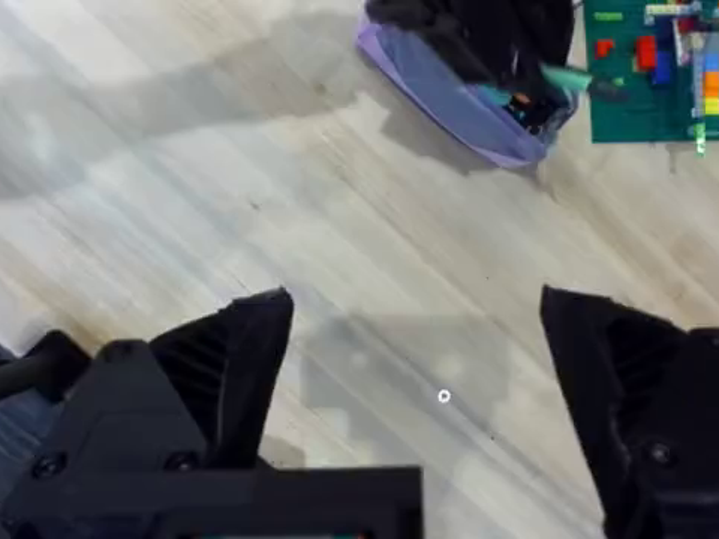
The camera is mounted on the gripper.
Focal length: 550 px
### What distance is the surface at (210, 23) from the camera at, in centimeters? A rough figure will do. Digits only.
53

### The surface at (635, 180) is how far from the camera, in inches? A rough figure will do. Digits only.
22

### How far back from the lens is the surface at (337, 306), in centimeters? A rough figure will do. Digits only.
53

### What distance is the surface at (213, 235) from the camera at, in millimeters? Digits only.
529

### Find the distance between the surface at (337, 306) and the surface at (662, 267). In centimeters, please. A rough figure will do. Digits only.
35

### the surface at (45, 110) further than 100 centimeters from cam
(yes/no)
No

